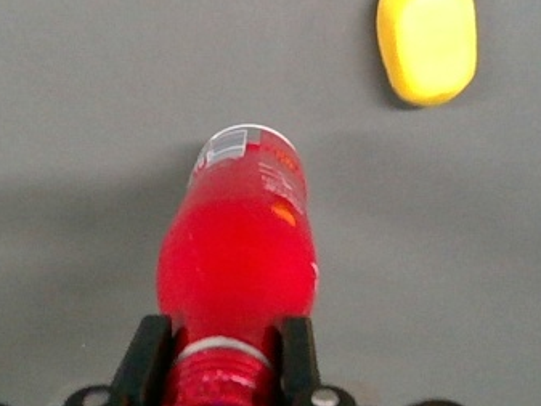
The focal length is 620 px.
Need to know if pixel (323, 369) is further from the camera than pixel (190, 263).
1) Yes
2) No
1)
